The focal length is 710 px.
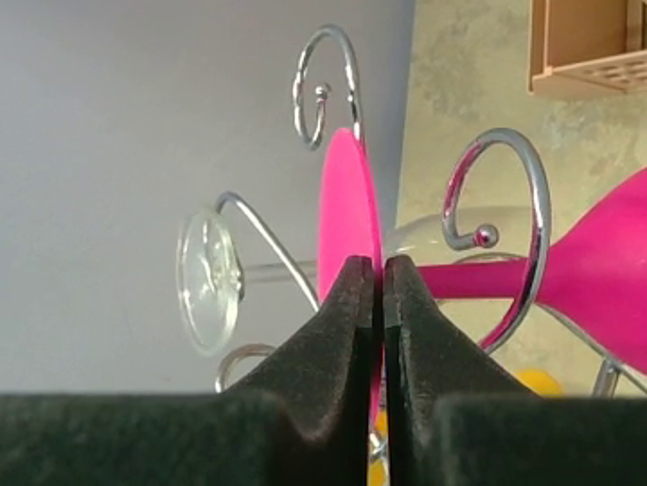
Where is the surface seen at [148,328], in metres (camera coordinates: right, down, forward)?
(-0.170, 0.082, 0.715)

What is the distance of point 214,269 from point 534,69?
329mm

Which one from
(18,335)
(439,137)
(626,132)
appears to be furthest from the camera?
(439,137)

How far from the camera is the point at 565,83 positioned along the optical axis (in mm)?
491

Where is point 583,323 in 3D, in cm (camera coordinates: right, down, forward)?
(6.5, 2.0, 17.4)

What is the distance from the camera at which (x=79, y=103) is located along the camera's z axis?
0.653m

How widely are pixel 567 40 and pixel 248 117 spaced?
351 millimetres

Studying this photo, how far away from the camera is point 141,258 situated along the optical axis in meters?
0.700

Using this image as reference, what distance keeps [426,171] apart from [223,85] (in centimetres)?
22.5

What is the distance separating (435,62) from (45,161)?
389 millimetres

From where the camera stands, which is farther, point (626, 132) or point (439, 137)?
point (439, 137)

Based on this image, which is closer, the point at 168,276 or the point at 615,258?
the point at 615,258

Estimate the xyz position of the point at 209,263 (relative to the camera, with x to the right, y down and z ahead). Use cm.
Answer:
(-5.1, 0.9, 32.4)

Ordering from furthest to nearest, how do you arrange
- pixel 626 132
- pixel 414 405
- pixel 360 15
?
pixel 360 15, pixel 626 132, pixel 414 405

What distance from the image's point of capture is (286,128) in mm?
751

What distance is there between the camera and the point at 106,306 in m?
0.693

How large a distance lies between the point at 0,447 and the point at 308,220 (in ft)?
2.438

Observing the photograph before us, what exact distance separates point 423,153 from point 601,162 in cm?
23.4

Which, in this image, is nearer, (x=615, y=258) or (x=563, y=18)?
(x=615, y=258)

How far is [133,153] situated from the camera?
0.682m

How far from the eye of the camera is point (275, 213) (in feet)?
2.489

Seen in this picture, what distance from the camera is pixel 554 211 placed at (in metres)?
0.578

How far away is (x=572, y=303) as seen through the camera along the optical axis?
0.174m
